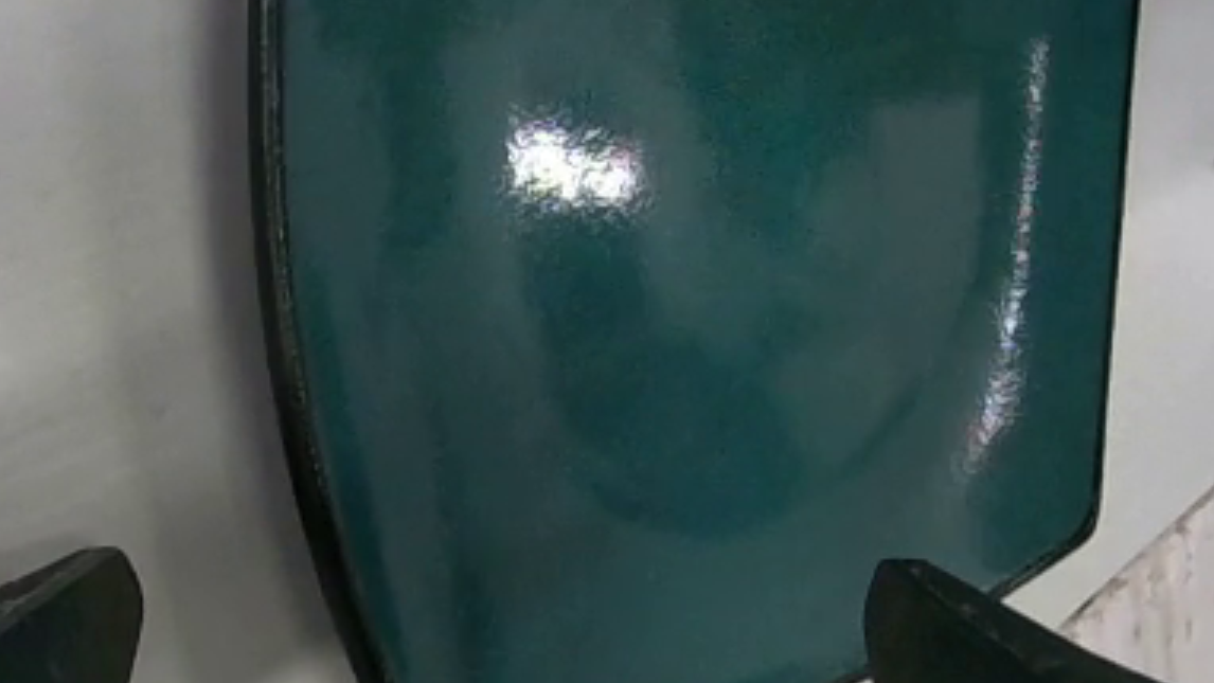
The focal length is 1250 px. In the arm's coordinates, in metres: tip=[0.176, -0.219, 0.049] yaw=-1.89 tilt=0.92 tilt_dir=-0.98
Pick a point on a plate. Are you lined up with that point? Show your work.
Plate: at (688, 198)
Where the gripper would land if it went straight down: (416, 545)
Offset right in the picture ≈ 0.048 m
Offset up in the picture ≈ 0.044 m
Picture right, in the arm's axes = (cos(yaw), sin(yaw)) = (cos(-1.89), sin(-1.89)) = (-0.314, -0.949)
Picture up, in the arm's axes = (-sin(yaw), cos(yaw)) = (0.949, -0.314)
Move = offset right × picture right + offset up × picture up = 0.048 × (-0.314, -0.949) + 0.044 × (0.949, -0.314) = (0.027, -0.059) m
New position = tip + move = (0.176, -0.219) + (0.027, -0.059) = (0.203, -0.278) m
Distance to move = √(0.027² + (-0.059)²) = 0.065 m
Lined up (within 0.02 m)? 0.065 ≥ 0.02, so no
